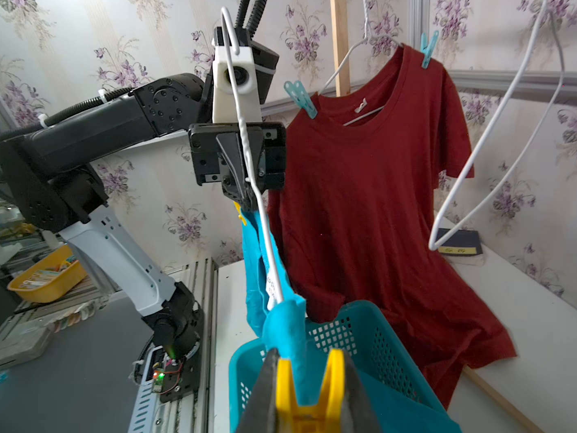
Along the viewing direction, how far away is the spot at pixel (464, 354)? Roughly is fine.

458 mm

Find the distance between the spot at pixel (378, 95) and the camera. Roughly is fine.

436 mm

What is the distance between the spot at pixel (49, 105) and the spot at pixel (464, 354), measured point to point? Roughly is fine.

986 mm

